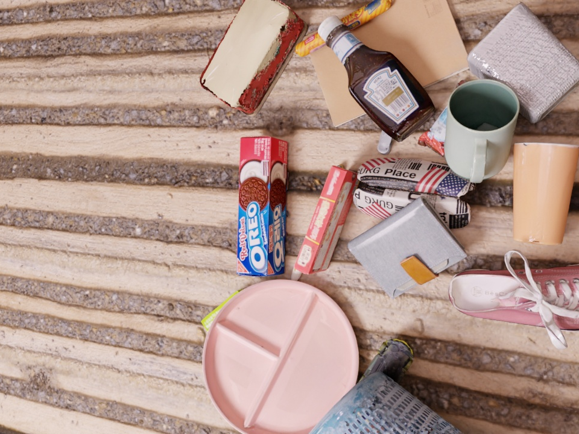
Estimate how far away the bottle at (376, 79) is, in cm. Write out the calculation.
Opposite edges: (324, 19), (418, 127)
Physical size ~ 19.6 cm
Size in pixels = sqrt((418 - 324)**2 + (127 - 19)**2) = 143 px
Focal length ~ 550 px
Distance from the camera = focal length * physical size / size in pixels = 550 * 19.6 / 143 = 75.4 cm
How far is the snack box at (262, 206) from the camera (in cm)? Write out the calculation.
Opposite edges: (264, 136), (260, 276)
Physical size ~ 21.0 cm
Size in pixels = sqrt((264 - 260)**2 + (276 - 136)**2) = 140 px
Distance from the camera = focal length * physical size / size in pixels = 550 * 21.0 / 140 = 82.5 cm
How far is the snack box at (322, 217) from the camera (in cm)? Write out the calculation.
Opposite edges: (338, 166), (296, 280)
Physical size ~ 17.1 cm
Size in pixels = sqrt((338 - 296)**2 + (280 - 166)**2) = 121 px
Distance from the camera = focal length * physical size / size in pixels = 550 * 17.1 / 121 = 77.7 cm
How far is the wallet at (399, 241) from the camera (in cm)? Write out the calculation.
Opposite edges: (368, 274), (446, 225)
Physical size ~ 12.2 cm
Size in pixels = sqrt((446 - 368)**2 + (274 - 225)**2) = 92 px
Distance from the camera = focal length * physical size / size in pixels = 550 * 12.2 / 92 = 72.9 cm
